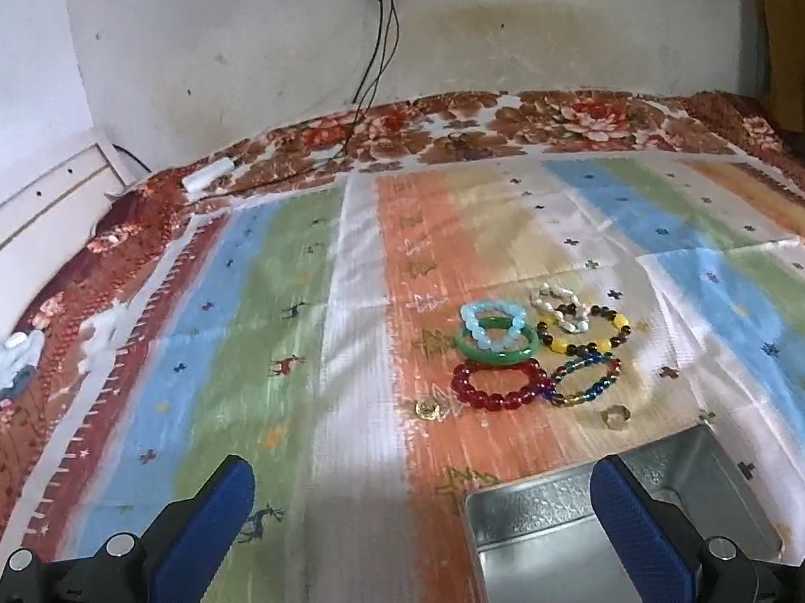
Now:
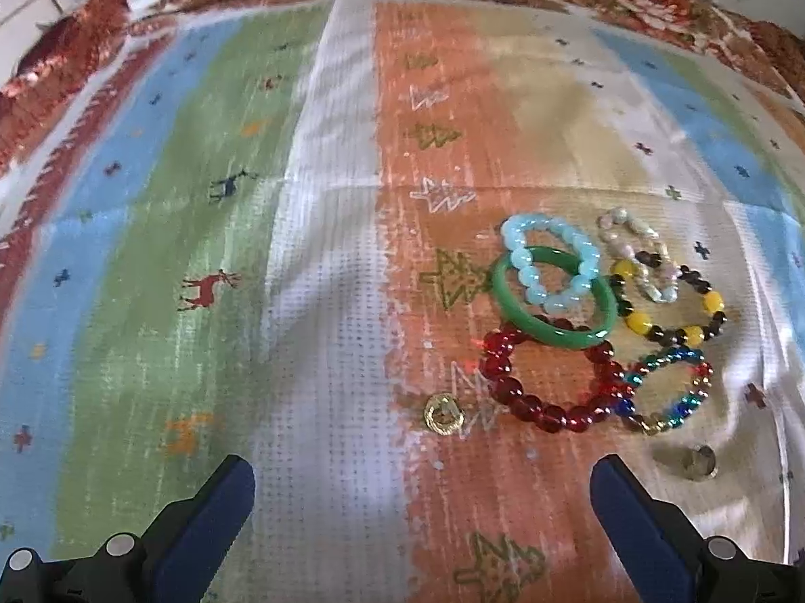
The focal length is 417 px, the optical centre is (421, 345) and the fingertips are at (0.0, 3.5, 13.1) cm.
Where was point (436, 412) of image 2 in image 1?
[423, 408]
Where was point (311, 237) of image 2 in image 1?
[347, 333]
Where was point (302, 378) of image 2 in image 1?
[343, 398]
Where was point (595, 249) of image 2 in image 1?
[524, 311]
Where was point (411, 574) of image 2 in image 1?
[408, 489]
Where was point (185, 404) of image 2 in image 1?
[273, 422]
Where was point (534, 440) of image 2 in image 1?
[486, 416]
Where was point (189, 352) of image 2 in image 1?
[275, 396]
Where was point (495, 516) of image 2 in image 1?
[462, 458]
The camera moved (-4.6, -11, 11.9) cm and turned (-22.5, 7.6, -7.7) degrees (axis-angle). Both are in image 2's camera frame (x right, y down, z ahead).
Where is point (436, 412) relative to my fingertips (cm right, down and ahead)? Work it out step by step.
Match in image 1: (423, 408)
Lens distortion: small
Corrected for the turn = (423, 408) rotated by (22.5, -7.6, 7.7) degrees = (369, 238)
Shift in y = 238 − 412 = -174 px
Pixels from centre = 238 − 345 = -107 px
Depth = (focal length × move down − pixels from centre × move ahead) ÷ shift = (417 × (-11) − (-107) × 11.9) ÷ (-174) = (-4587 − (-1273.3)) ÷ (-174) = -3313.7 ÷ (-174) = 19.0 cm
Right of the camera = (x − centre x) × depth ÷ focal length = (436 − 421) × 19.0 ÷ 417 = 0.7 cm
Down from the camera = (y − centre y) × depth ÷ focal length = (412 − 345) × 19.0 ÷ 417 = 3.1 cm
From the fingertips = (right, down, depth) − fingertips = (0.7, 3.1, 19.0) − (0.0, 3.5, 13.1) = (0.7, -0.4, 5.9) cm
Would closing now pinch that exact spot? no
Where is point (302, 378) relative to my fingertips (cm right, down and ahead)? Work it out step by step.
Match in image 1: (343, 398)
Lens distortion: small
Corrected for the turn = (343, 398) rotated by (22.5, -7.6, 7.7) degrees = (284, 214)
Shift in y = 214 − 378 = -164 px
Pixels from centre = 214 − 345 = -131 px
Depth = (focal length × move down − pixels from centre × move ahead) ÷ shift = (417 × (-11) − (-131) × 11.9) ÷ (-164) = (-4587 − (-1558.9)) ÷ (-164) = -3028.1 ÷ (-164) = 18.5 cm
Right of the camera ≈ -5.5 cm
Down from the camera ≈ 1.5 cm
From the fingertips = (right, down, depth) − fingertips = (-5.5, 1.5, 18.5) − (0.0, 3.5, 13.1) = (-5.5, -2.0, 5.4) cm
Would closing now pinch that exact spot? no
